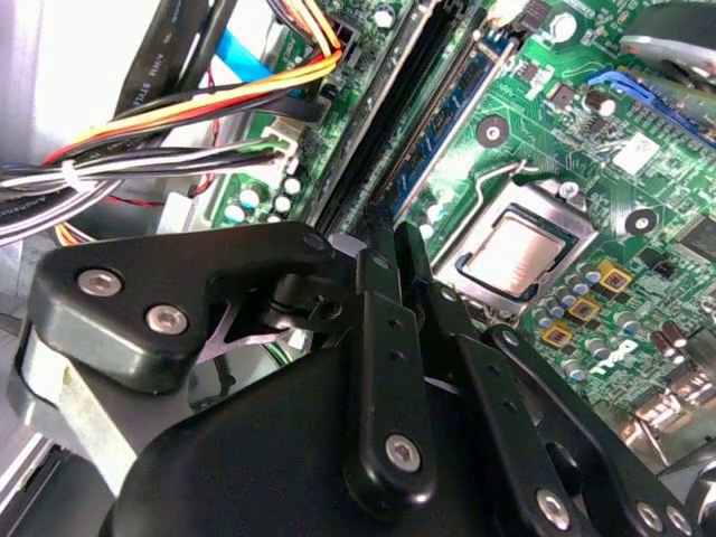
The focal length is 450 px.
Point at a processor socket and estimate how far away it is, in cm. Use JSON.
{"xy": [518, 252], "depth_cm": 18.3}
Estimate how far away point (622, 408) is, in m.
0.239
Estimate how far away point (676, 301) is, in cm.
19.9
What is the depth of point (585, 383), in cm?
22.9
